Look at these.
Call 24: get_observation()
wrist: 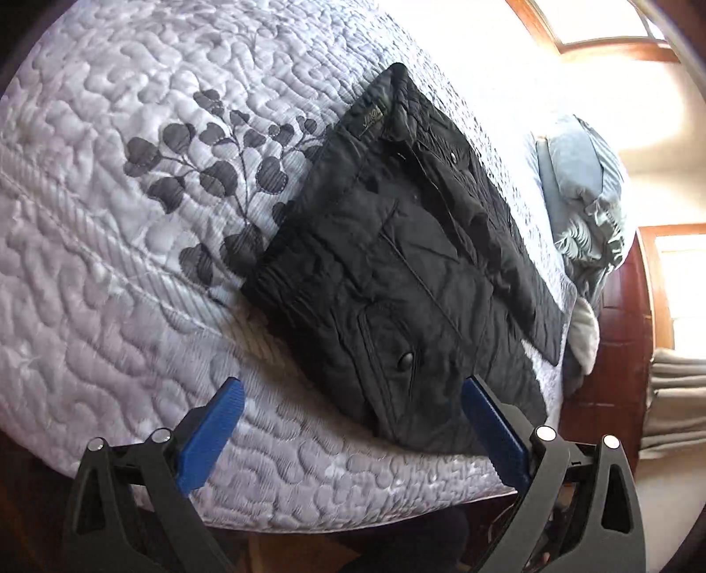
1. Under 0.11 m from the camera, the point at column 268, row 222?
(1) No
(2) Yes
1
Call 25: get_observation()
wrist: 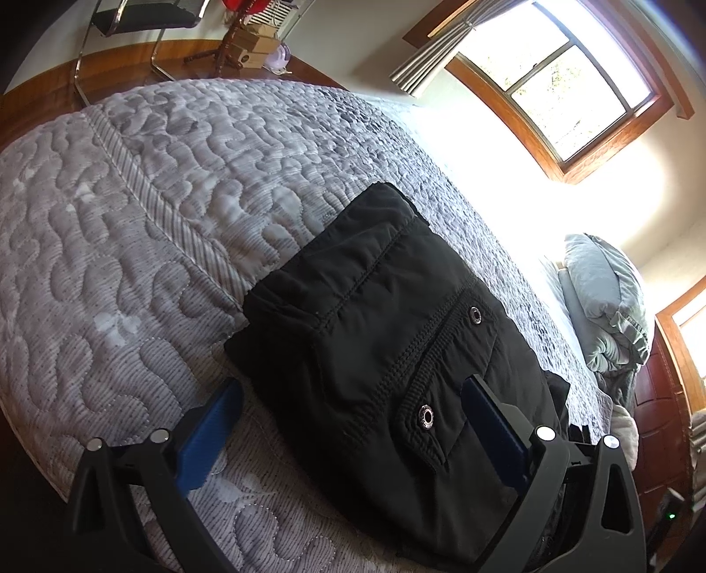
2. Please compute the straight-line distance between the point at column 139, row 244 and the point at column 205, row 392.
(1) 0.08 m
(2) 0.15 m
1
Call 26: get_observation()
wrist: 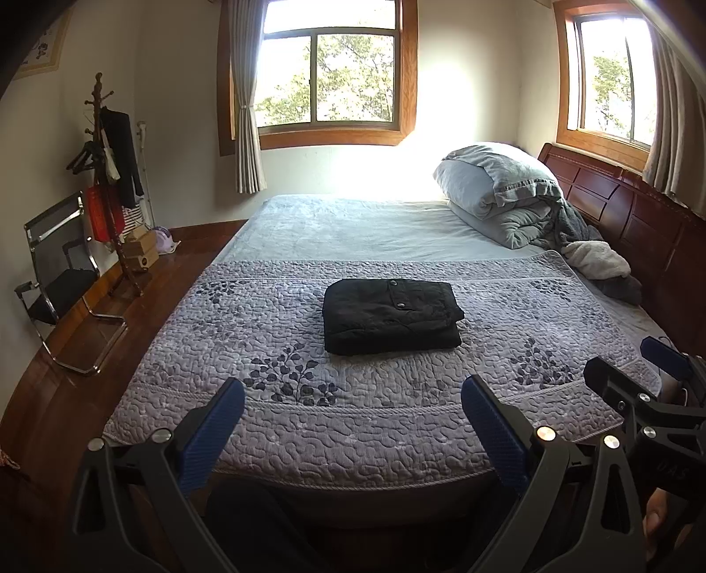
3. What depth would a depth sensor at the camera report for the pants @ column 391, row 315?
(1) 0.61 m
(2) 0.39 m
1
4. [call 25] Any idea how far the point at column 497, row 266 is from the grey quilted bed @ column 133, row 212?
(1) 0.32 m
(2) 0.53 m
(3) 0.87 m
2
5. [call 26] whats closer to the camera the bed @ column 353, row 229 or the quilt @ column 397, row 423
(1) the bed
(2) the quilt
2
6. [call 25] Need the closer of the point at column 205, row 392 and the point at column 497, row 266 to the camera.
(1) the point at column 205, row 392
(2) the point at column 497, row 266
1
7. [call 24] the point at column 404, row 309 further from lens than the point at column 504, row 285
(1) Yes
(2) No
2
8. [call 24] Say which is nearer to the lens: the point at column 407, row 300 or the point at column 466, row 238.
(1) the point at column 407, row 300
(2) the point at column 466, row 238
1
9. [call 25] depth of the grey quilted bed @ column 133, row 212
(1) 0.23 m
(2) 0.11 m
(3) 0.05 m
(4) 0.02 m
2
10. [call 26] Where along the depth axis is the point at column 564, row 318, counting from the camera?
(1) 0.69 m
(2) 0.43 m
1
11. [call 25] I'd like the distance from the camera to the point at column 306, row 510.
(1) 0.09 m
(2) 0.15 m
1
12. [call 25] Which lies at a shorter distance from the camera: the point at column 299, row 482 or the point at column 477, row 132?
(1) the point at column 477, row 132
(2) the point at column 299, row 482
2
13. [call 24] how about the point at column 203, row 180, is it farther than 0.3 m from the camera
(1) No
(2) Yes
1
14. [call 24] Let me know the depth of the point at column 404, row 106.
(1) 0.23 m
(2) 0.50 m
1
